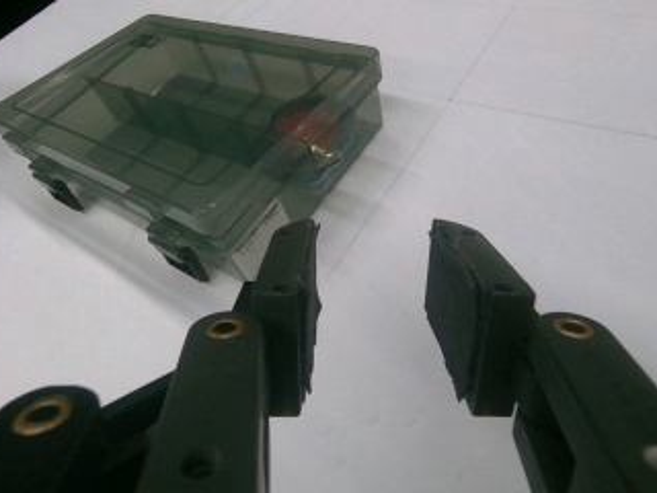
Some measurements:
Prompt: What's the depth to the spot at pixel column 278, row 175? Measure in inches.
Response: Roughly 7.8 in.

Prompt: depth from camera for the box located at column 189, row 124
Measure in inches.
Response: Close to 10.4 in.

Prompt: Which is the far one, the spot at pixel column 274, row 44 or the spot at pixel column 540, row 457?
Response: The spot at pixel column 274, row 44 is further.

